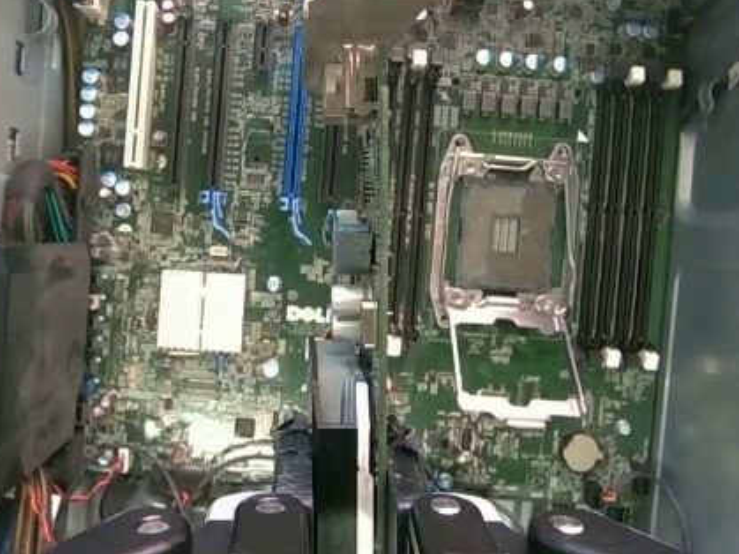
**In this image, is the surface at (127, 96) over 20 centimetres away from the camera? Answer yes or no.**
Yes

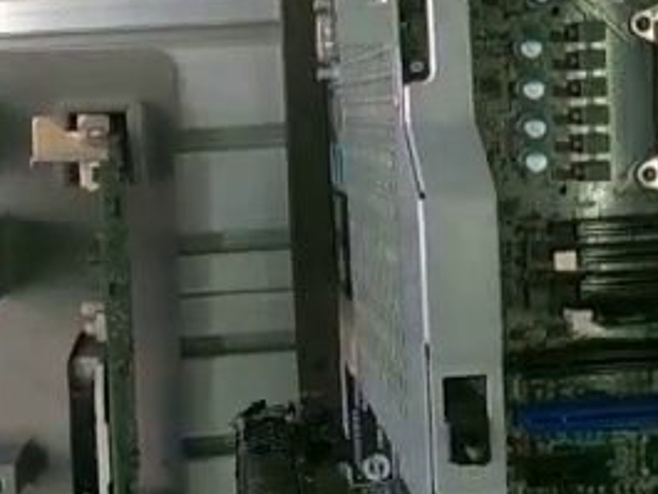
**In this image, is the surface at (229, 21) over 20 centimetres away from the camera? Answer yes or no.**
Yes

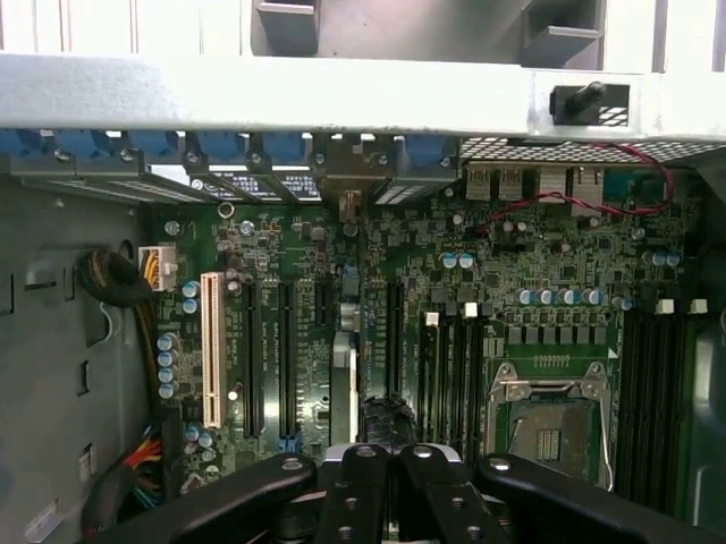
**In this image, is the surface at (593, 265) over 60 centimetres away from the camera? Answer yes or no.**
No

